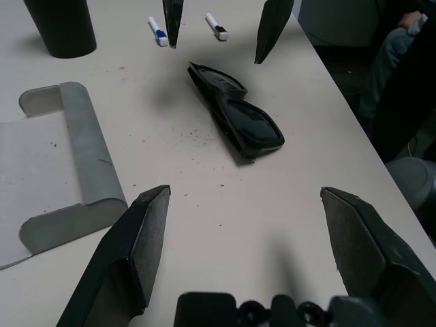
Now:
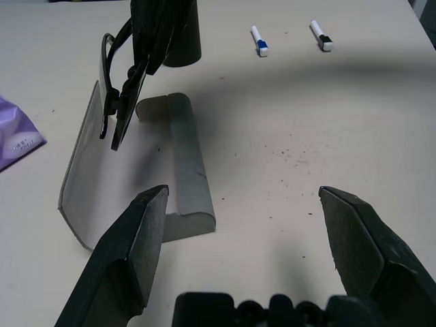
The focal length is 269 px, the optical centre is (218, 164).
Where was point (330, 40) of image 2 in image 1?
[224, 30]
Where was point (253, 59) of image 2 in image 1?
[154, 49]
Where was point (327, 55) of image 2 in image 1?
[224, 44]
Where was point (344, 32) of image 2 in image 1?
[236, 24]
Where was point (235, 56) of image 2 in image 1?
[134, 45]
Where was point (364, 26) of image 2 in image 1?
[253, 19]
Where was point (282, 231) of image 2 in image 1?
[197, 205]
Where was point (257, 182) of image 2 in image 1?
[168, 164]
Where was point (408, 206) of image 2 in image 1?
[302, 166]
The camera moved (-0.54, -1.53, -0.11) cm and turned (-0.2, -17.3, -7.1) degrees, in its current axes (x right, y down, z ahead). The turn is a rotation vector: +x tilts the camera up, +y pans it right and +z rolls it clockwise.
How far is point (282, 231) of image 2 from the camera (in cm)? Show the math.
Same point in image 1: (197, 205)
Lens distortion: small
With the camera's turn undone = (197, 205) rotated by (0.2, 17.3, 7.1) degrees = (274, 207)
Shift in y = 207 - 231 = -24 px
Pixels from centre = 207 - 164 = 43 px
Depth = (focal length * move down - pixels from centre * move ahead) / shift = (269 * (-1.53) - 43 * (-0.11)) / (-24) = (-411.57 - (-4.73)) / (-24) = -406.84 / (-24) = 17.0 cm
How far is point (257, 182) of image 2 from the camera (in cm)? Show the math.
Same point in image 1: (168, 164)
Lens distortion: small
With the camera's turn undone = (168, 164) rotated by (0.2, 17.3, 7.1) degrees = (250, 162)
Shift in y = 162 - 182 = -20 px
Pixels from centre = 162 - 164 = -2 px
Depth = (focal length * move down - pixels from centre * move ahead) / shift = (269 * (-1.53) - (-2) * (-0.11)) / (-20) = (-411.57 - 0.22) / (-20) = -411.79 / (-20) = 20.6 cm
